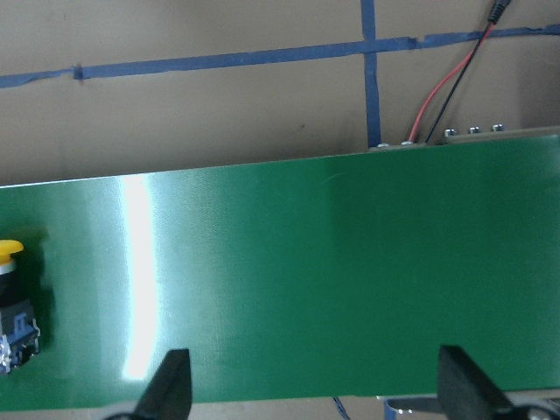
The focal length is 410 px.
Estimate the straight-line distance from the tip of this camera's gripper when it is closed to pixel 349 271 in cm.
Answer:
10.1

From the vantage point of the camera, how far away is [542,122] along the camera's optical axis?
0.307 metres

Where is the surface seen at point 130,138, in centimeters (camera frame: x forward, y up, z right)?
(33.4, 5.9, -12.4)

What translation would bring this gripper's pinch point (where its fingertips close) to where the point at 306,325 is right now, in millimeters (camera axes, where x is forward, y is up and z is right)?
(97, -15, 4)

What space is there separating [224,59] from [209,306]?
7.64 inches

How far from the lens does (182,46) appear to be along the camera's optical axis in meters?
0.328

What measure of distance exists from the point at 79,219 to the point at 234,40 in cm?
18.0

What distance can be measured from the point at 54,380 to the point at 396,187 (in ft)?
0.844

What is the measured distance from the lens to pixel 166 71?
0.330 m

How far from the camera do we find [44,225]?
27.0cm

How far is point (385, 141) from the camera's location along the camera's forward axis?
0.317m

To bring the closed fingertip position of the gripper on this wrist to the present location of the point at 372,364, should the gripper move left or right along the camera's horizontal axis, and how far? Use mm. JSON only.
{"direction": "right", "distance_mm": 44}

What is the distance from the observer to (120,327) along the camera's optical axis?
0.876 feet

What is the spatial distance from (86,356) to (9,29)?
0.909ft

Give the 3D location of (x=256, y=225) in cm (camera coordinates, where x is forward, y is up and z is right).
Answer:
(25.8, -1.0, -1.6)

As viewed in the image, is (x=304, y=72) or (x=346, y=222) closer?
(x=346, y=222)

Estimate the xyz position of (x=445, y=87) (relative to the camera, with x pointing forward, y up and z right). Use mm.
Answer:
(312, 95, 126)

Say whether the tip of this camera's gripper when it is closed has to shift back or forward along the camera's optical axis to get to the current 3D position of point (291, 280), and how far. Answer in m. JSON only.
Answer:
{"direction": "forward", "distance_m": 0.097}

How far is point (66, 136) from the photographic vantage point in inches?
13.31

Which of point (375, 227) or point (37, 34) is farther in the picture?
point (37, 34)

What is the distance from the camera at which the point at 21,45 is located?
0.338m

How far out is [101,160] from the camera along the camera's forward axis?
0.336m

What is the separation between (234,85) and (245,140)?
4.5 centimetres

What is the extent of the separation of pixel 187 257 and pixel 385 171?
5.35 inches
